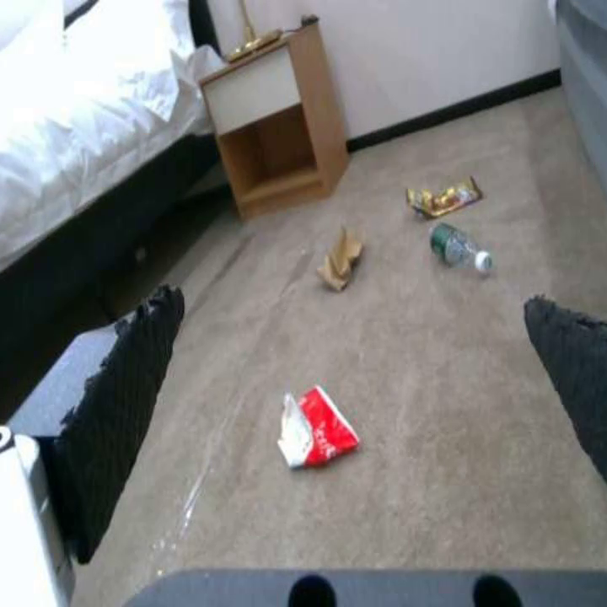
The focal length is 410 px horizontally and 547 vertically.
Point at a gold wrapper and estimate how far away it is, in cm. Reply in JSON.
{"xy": [433, 205], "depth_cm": 113.2}
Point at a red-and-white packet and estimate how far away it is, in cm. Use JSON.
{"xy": [315, 432], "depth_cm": 68.3}
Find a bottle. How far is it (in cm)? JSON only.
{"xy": [450, 243], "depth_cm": 89.1}
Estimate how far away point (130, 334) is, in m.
0.09
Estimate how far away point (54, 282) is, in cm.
105.0
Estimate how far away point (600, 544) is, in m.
0.44
